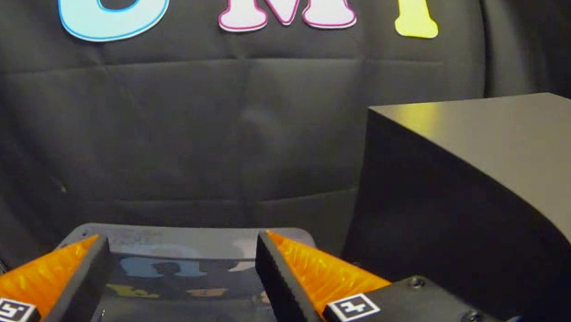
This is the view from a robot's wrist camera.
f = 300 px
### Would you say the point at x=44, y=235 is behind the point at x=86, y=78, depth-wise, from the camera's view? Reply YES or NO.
YES

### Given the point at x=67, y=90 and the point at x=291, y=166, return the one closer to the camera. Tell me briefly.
The point at x=67, y=90 is closest.

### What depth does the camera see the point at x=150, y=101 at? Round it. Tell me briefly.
0.60 m, roughly.

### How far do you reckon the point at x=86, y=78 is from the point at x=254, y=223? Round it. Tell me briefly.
Best guess: 0.59 m.

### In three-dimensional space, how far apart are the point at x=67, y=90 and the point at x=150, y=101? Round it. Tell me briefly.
It's about 0.20 m.

